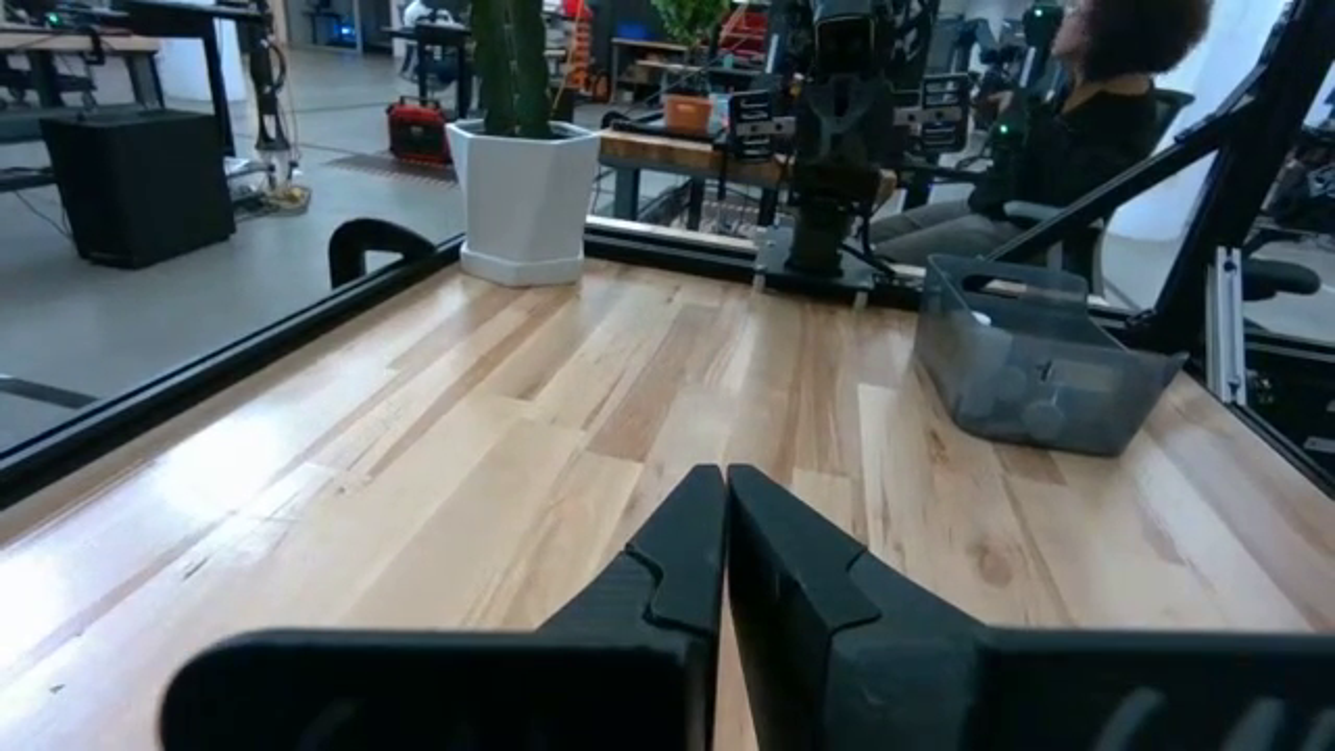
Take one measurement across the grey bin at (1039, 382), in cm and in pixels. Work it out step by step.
Real size ≈ 20.2 cm
Edges: (915, 338), (1173, 377)
Apparent size = √((1173 - 915)² + (377 - 338)²) = 261 px
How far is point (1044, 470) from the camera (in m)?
0.454
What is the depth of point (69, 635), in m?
0.263
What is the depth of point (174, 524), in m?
0.323
